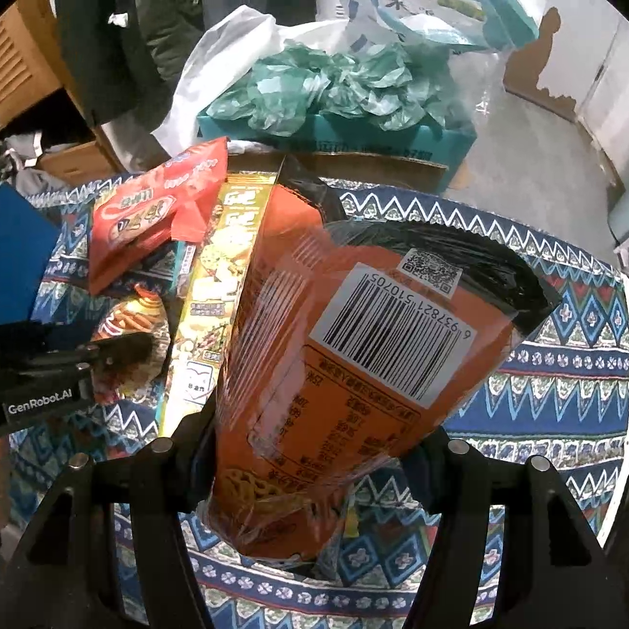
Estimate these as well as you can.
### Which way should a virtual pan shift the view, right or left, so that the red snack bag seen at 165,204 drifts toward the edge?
right

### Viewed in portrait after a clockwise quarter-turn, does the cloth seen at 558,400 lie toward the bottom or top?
bottom

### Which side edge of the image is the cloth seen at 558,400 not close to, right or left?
left

